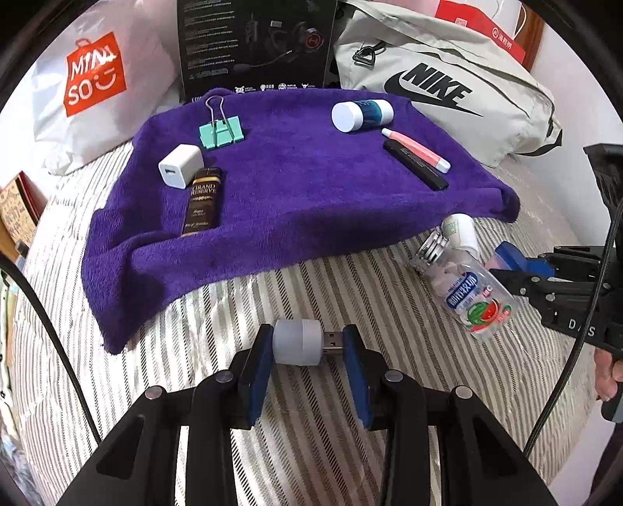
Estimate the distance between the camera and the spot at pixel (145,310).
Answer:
about 0.118 meters
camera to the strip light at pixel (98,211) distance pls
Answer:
This photo doesn't show any strip light.
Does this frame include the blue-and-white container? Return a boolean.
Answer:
true
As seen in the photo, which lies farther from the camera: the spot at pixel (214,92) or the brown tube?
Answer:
the spot at pixel (214,92)
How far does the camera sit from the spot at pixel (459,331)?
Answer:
about 0.137 meters
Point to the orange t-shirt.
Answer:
I can't spot any orange t-shirt.
